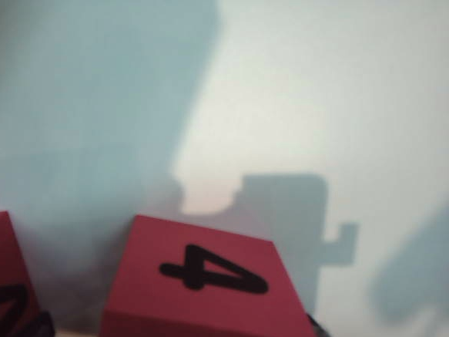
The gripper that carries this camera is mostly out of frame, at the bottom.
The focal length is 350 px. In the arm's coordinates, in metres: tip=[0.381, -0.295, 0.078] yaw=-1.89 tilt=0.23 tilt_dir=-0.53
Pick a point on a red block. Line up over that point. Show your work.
Red block: at (203, 298)
Spot straight below the gripper: (174, 326)
Error right in the picture: about 0.007 m
Error up in the picture: about 0.011 m
Picture right, in the arm's axes = (cos(yaw), sin(yaw)) = (cos(-1.89), sin(-1.89)) = (-0.314, -0.949)
Picture up, in the arm's axes = (-sin(yaw), cos(yaw)) = (0.949, -0.314)
Move = error right * picture right + error up * picture up = 0.007 * (-0.314, -0.949) + 0.011 * (0.949, -0.314) = (0.008, -0.010) m
Target = tip + move = (0.381, -0.295) + (0.008, -0.010) = (0.389, -0.305) m
Length of the move = sqrt(0.008^2 + (-0.010)^2) = 0.013 m
Already lined up (within 0.02 m)? 0.013 < 0.02, so yes
